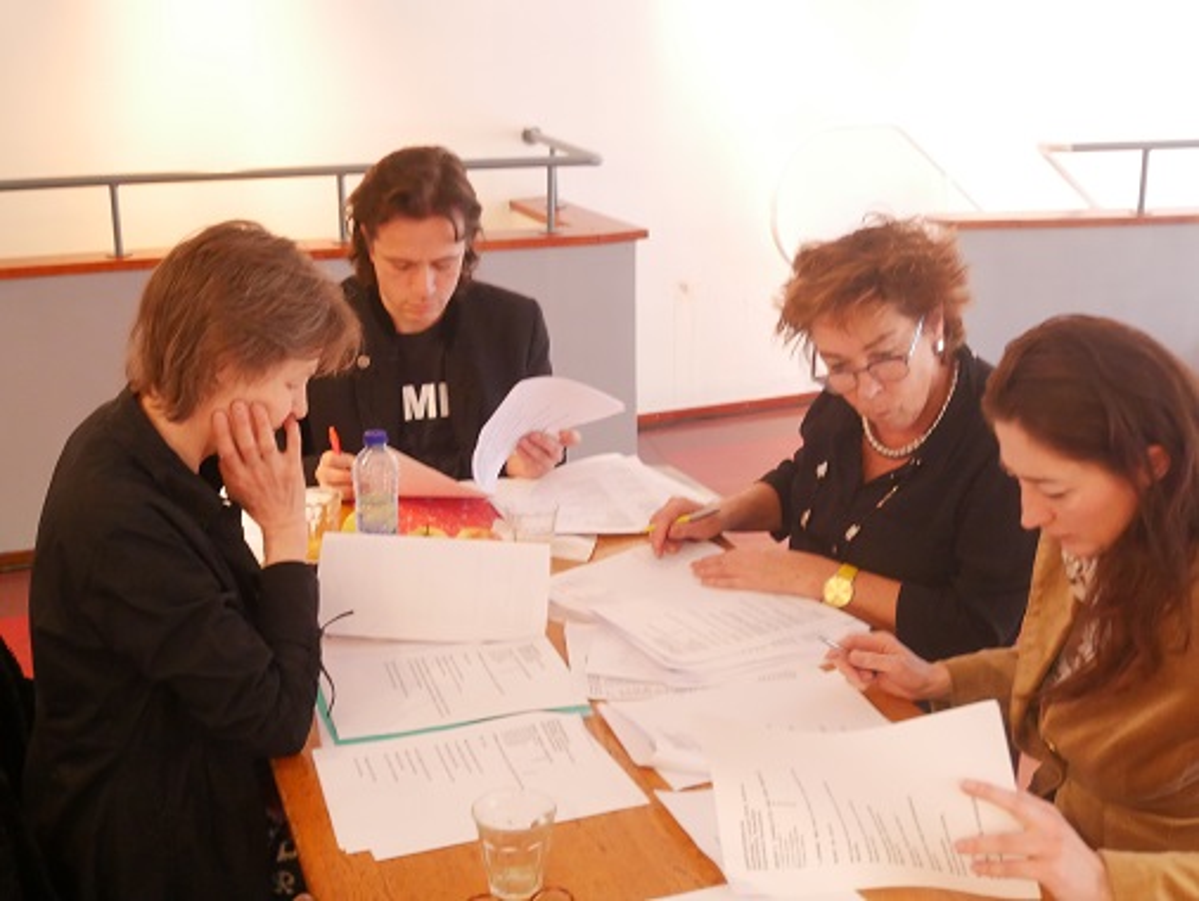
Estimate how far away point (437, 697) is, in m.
2.015
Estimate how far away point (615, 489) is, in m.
2.675
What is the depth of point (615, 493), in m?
2.675
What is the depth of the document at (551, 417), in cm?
268.1
